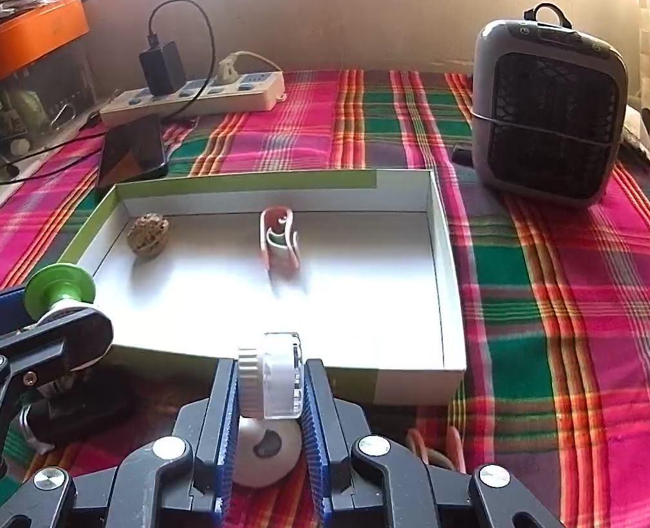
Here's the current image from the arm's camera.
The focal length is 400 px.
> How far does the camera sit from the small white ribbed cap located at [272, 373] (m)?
It's roughly 0.104 metres from the lens.
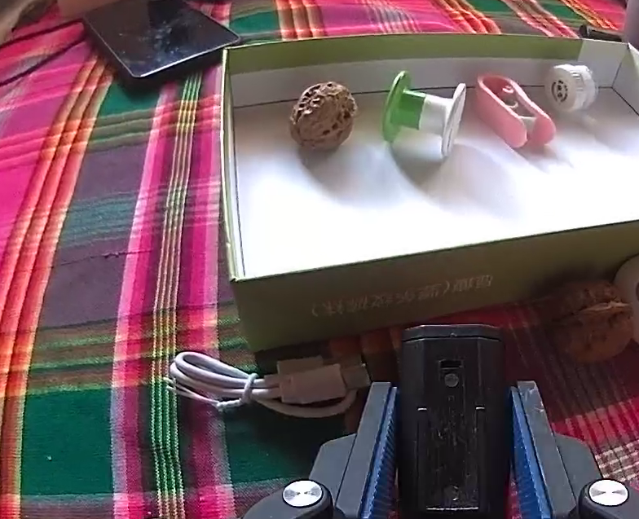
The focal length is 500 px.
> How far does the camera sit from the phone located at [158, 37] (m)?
It's roughly 0.303 metres from the lens.
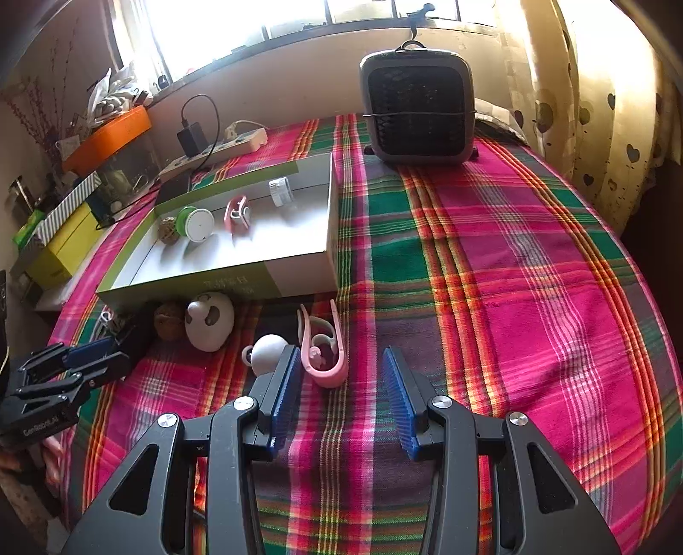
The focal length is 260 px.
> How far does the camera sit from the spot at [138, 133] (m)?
It's roughly 0.416 metres from the lens.
